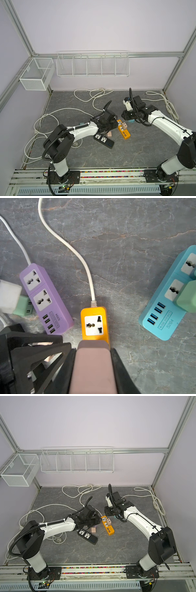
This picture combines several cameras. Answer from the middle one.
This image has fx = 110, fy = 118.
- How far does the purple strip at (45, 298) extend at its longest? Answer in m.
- The estimate for the length of the purple strip at (45, 298) is 0.159 meters.
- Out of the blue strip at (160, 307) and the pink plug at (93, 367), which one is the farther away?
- Between the blue strip at (160, 307) and the pink plug at (93, 367), the greater distance from the camera belongs to the blue strip.
